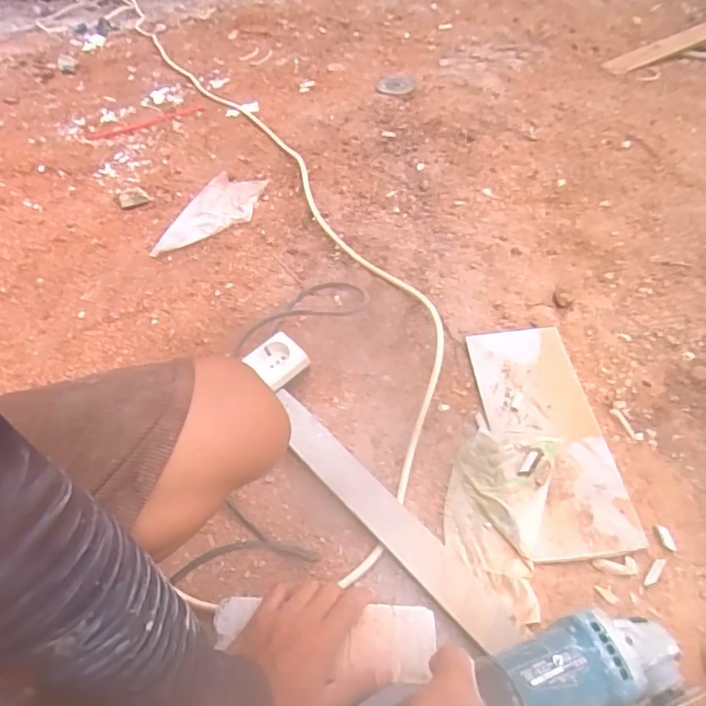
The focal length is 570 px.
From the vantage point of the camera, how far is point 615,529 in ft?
1.98

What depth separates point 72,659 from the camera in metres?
0.30

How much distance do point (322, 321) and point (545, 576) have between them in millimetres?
423

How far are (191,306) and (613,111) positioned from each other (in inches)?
35.67

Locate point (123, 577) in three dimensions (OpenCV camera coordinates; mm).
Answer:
(-127, 124, 314)

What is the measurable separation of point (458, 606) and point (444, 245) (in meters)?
0.54

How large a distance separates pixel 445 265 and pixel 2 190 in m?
0.91

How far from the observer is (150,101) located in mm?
1351

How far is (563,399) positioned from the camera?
0.70m

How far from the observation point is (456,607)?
552 millimetres

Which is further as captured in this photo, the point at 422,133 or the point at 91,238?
the point at 422,133

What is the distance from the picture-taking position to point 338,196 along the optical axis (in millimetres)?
1001

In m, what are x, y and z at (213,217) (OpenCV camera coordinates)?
(-0.241, -0.234, 0.978)

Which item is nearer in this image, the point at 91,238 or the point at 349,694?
the point at 349,694

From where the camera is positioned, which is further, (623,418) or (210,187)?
(210,187)

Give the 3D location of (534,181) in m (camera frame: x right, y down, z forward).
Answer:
(0.317, -0.300, 0.991)

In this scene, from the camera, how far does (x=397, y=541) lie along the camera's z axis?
60.0cm

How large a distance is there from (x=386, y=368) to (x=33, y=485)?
52.8 centimetres

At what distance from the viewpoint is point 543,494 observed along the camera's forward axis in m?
0.63

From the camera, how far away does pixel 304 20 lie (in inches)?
58.26

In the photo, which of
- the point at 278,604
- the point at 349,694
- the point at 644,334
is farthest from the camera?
the point at 644,334

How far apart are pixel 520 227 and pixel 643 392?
33.1cm

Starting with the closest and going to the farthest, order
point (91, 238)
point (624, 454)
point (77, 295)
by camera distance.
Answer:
1. point (624, 454)
2. point (77, 295)
3. point (91, 238)
